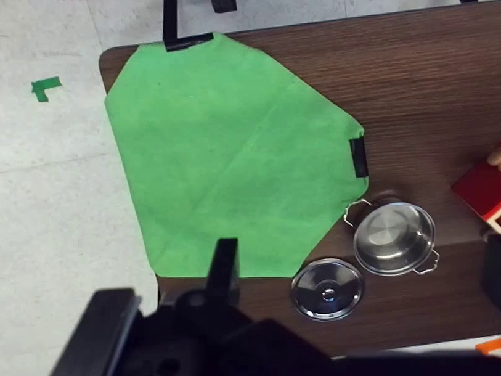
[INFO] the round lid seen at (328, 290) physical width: 9.3cm.
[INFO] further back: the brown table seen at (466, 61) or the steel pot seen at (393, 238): The steel pot.
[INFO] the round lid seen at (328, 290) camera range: 57.6cm.
